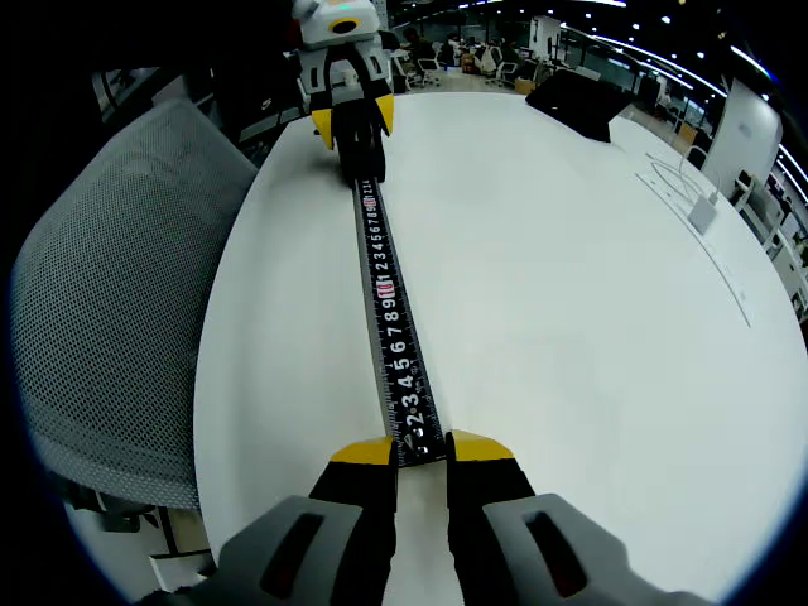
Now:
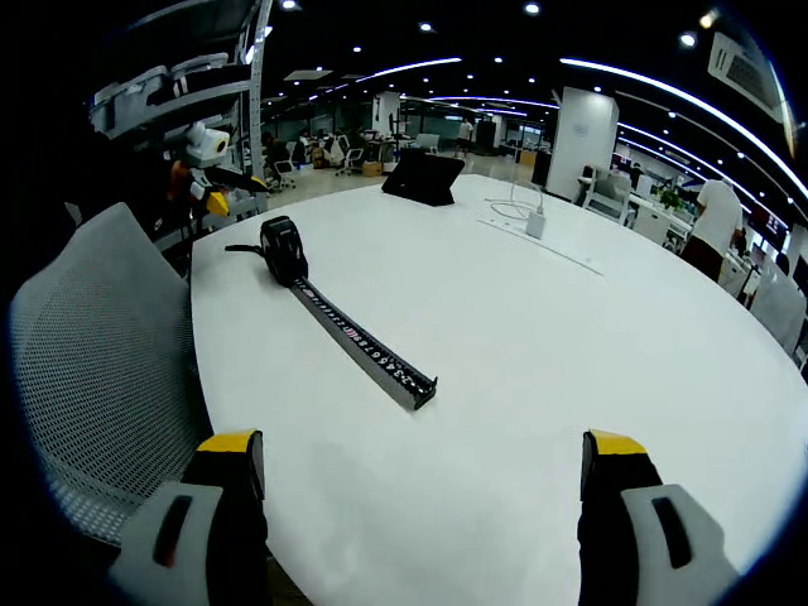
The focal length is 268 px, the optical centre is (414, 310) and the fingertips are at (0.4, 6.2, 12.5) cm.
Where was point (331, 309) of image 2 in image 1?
[383, 238]
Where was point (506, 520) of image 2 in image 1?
out of view
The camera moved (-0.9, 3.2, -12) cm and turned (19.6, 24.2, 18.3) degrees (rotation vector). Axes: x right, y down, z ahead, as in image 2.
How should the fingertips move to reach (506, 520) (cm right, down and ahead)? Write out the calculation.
Same point in image 1: out of view, so can't triangulate
Depth ≈ 13.2 cm
Right of the camera ≈ 6.2 cm
Down from the camera ≈ 14.2 cm
From the fingertips = (right, down, depth) - fingertips = (6.2, 14.2, 13.2) - (0.4, 6.2, 12.5) = (5.8, 8.0, 0.7) cm
Is that point where the fingertips would close? no
